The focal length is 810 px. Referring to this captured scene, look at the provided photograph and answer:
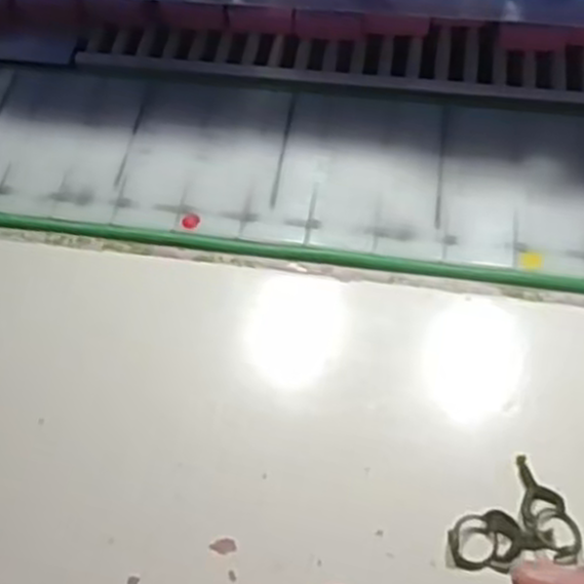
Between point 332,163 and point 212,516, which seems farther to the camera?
point 332,163

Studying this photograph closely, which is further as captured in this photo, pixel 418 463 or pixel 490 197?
pixel 490 197

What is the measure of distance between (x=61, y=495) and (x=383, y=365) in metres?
0.175

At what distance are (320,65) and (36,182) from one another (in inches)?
7.82

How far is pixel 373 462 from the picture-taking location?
0.414m

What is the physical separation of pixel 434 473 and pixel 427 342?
0.069 meters

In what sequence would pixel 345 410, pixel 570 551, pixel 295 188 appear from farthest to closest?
pixel 295 188, pixel 345 410, pixel 570 551

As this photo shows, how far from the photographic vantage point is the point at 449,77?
0.516 metres

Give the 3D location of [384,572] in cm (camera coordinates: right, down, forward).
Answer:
(4.1, 12.4, 38.5)

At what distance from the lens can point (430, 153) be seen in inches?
18.93

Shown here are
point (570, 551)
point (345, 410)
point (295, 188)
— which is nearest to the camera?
point (570, 551)

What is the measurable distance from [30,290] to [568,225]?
30.4 cm

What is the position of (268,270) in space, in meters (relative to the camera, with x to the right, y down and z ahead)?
(-0.014, -0.013, 0.463)

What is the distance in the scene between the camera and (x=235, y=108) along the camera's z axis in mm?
507

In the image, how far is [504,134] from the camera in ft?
1.588

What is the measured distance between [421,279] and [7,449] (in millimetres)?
235

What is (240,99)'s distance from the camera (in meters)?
0.511

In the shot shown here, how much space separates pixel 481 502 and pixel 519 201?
16.7 centimetres

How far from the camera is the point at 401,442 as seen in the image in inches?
16.42

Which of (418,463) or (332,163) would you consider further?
(332,163)

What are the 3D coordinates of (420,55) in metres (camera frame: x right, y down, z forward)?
(0.085, -0.157, 0.526)

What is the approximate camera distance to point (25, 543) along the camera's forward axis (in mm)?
408

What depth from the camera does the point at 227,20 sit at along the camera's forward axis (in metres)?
0.537
